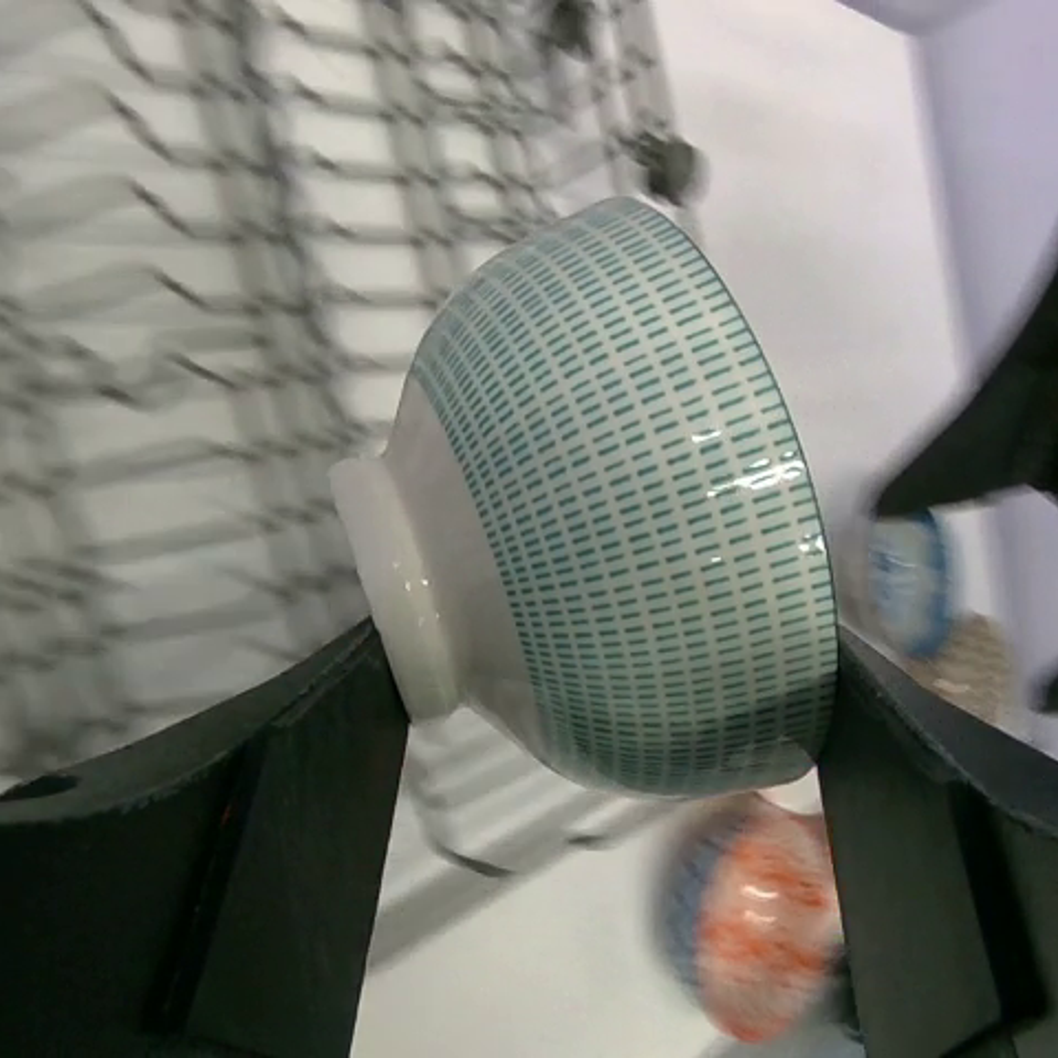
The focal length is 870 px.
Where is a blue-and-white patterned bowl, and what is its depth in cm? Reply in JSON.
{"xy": [585, 530], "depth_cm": 11.2}
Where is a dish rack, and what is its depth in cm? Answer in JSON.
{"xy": [223, 203], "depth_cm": 34.3}
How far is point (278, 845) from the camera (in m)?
0.089
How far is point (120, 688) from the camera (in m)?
0.304
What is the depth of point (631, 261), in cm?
11.6
